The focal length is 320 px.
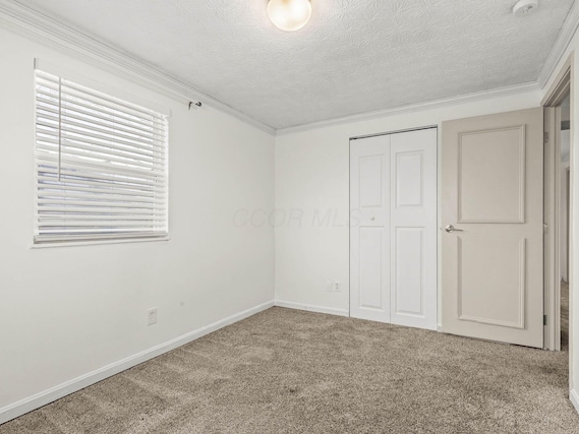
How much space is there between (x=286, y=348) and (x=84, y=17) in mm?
2743

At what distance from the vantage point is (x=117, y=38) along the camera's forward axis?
7.12 ft

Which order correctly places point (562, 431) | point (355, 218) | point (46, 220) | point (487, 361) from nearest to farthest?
point (562, 431) < point (46, 220) < point (487, 361) < point (355, 218)

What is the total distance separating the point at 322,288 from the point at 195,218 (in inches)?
69.7

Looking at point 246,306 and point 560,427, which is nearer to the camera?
point 560,427

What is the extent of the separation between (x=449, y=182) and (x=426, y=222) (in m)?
0.46

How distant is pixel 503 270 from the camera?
2.81 meters

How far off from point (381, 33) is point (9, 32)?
7.12ft

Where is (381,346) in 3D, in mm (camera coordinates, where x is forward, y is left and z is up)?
(2806, -803, -1130)

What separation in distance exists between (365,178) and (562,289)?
392 centimetres

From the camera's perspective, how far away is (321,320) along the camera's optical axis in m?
3.57

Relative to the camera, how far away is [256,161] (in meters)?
3.92

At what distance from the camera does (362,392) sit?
6.68ft

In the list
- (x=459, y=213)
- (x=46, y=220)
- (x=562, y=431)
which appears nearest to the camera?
(x=562, y=431)

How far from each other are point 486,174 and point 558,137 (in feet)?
1.96

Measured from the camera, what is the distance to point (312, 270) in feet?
13.1

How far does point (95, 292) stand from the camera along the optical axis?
223cm

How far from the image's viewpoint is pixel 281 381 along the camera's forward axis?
2199 millimetres

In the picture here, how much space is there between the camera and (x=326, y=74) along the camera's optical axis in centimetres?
267

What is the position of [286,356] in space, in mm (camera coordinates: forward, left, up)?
(2614, 22, -1129)

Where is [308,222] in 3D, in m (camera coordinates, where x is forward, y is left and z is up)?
(4.03, -0.25, -0.06)

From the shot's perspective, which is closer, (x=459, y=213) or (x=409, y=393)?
(x=409, y=393)

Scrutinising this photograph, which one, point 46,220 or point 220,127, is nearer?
point 46,220
